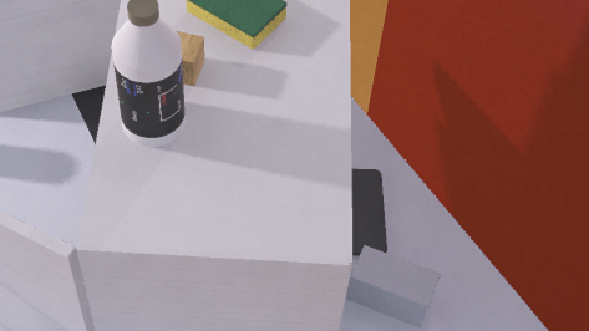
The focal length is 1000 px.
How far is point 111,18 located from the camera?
4.620 feet

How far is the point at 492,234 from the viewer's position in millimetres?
1921

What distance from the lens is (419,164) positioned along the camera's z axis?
6.755 feet

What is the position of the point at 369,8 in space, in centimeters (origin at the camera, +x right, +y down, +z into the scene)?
(20.4, -43.3, 277.3)

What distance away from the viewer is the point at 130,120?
103.6cm

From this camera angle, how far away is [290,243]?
3.287 feet

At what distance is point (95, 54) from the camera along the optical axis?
145.3 centimetres

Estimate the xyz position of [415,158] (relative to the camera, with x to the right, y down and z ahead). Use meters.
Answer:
(0.245, -0.014, 2.062)

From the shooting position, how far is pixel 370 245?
1.368 metres

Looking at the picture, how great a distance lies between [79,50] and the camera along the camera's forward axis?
1.434m

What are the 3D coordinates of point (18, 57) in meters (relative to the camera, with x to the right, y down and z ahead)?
(-0.392, -0.153, 1.400)

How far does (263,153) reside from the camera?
3.495 ft
